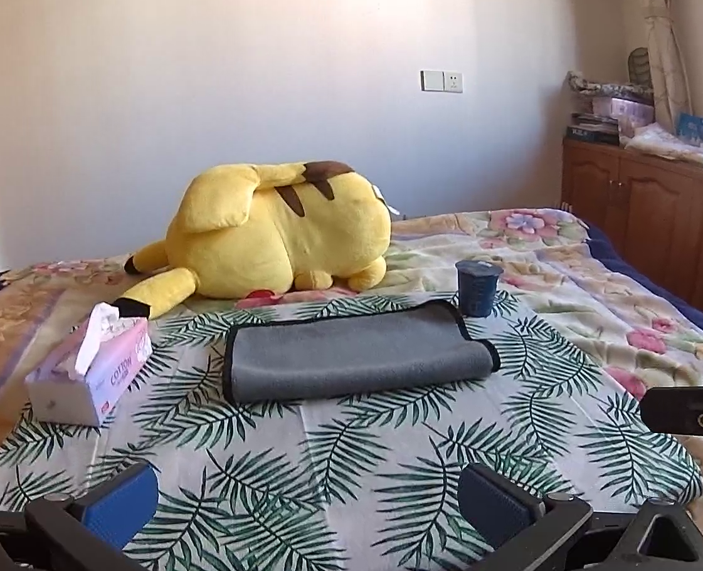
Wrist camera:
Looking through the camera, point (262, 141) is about 170.2 cm away.
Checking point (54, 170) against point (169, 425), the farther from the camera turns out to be point (54, 170).
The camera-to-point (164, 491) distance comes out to 32.9 cm.
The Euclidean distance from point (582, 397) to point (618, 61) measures 208.0 cm.
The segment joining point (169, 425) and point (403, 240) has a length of 74.7 cm.
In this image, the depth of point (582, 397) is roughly 45.7 cm.
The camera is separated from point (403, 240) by 105.4 cm.
